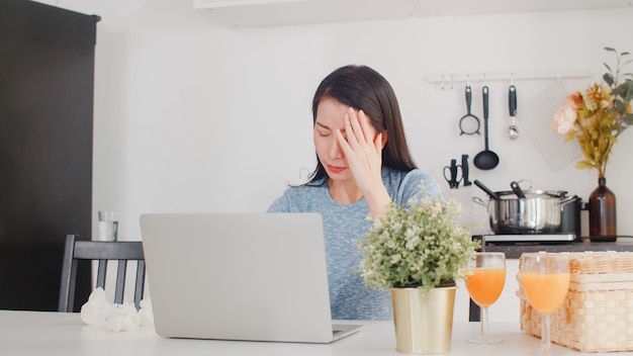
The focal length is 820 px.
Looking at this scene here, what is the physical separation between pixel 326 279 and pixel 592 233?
6.56 ft

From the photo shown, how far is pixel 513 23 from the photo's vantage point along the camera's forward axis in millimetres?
3184

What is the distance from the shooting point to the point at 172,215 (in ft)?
4.56

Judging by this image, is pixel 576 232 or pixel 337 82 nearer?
pixel 337 82

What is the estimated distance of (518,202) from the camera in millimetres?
2844

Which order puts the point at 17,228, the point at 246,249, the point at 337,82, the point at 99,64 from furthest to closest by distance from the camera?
the point at 99,64, the point at 17,228, the point at 337,82, the point at 246,249

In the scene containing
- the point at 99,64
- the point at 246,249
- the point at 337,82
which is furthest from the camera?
the point at 99,64

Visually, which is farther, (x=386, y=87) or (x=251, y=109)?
(x=251, y=109)

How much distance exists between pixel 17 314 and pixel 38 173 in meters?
1.38

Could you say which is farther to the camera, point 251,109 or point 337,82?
point 251,109

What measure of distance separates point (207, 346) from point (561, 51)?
225 centimetres

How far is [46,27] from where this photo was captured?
3193mm

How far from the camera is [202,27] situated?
11.5ft

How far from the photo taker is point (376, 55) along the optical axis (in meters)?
3.31

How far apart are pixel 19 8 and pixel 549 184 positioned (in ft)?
6.94

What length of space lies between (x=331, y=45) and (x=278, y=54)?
232 millimetres

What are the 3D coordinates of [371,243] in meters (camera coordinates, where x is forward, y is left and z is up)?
(1.24, -0.08, -0.10)

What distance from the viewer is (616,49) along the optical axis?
10.1 feet

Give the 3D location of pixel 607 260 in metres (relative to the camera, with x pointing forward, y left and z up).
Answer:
(1.25, -0.45, -0.13)

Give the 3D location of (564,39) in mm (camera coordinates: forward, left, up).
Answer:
(3135, -953, 530)

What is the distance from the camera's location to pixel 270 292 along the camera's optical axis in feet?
4.33

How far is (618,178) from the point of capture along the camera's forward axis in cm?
307

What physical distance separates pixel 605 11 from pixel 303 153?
4.26ft
